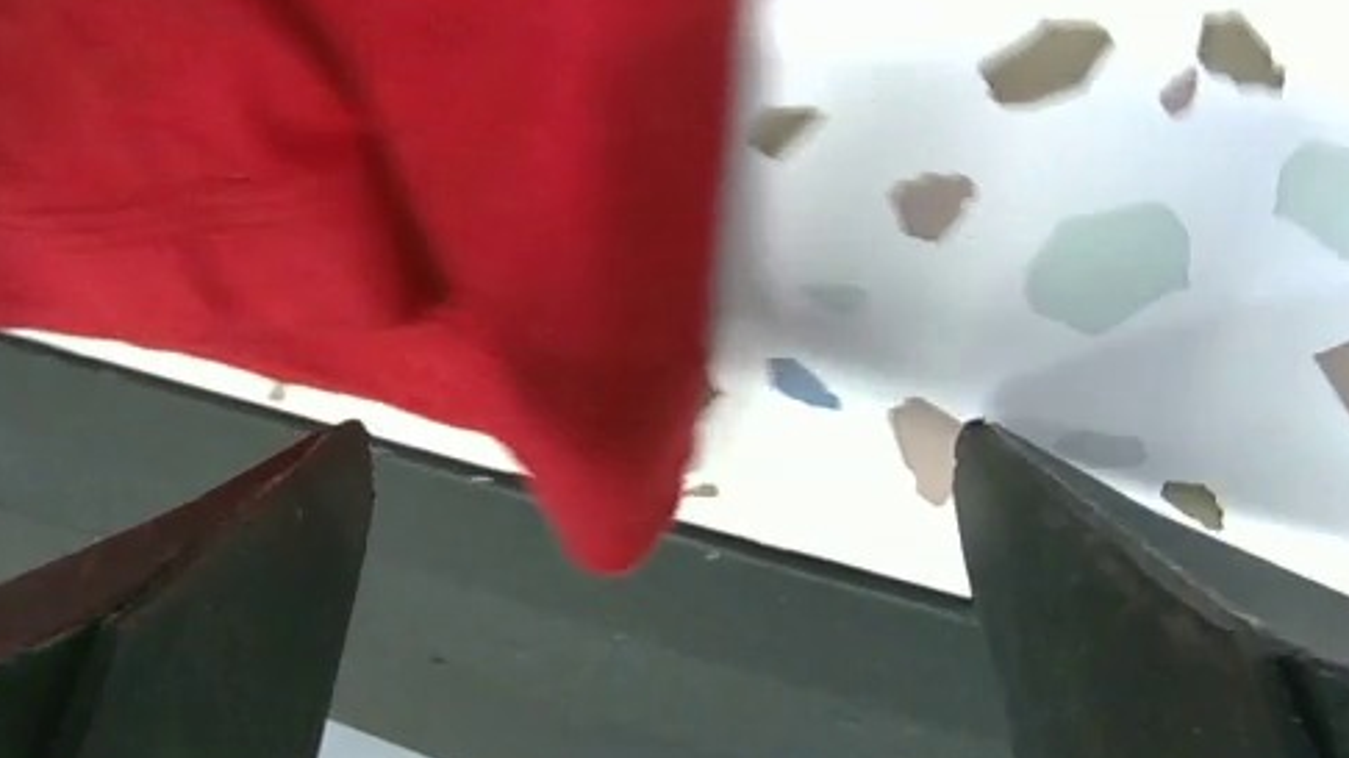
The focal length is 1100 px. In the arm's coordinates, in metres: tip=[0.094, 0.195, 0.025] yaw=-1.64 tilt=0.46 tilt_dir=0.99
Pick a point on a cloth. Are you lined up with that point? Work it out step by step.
Cloth: pixel (245, 4)
Spot straight below the gripper: (700, 387)
Offset right in the image: about -0.067 m
Offset up in the image: about 0.050 m
Image right, in the arm's axes = (cos(yaw), sin(yaw)) = (cos(-1.64), sin(-1.64)) = (-0.069, -0.998)
Image up, in the arm's axes = (-sin(yaw), cos(yaw)) = (0.998, -0.069)
Move = offset right * image right + offset up * image up = -0.067 * (-0.069, -0.998) + 0.050 * (0.998, -0.069) = (0.055, 0.063) m
Goal = tip + move = (0.094, 0.195) + (0.055, 0.063) = (0.149, 0.258) m
Length of the move = sqrt(0.055^2 + 0.063^2) = 0.084 m
Lined up (within 0.02 m)? 0.084 >= 0.02, so no
